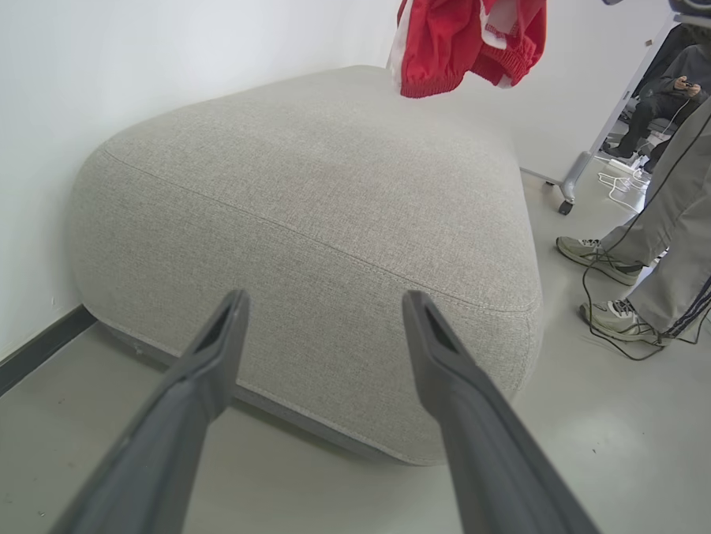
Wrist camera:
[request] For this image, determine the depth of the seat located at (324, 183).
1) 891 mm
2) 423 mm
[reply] 2
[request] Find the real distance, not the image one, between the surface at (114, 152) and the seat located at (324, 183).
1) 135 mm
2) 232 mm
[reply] 2
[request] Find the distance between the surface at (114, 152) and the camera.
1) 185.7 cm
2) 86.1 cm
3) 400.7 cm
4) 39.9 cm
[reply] 4
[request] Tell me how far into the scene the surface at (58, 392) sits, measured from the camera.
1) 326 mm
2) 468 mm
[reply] 2
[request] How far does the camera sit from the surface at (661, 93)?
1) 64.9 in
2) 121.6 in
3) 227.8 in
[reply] 2
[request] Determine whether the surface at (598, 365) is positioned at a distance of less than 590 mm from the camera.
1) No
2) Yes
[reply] 1
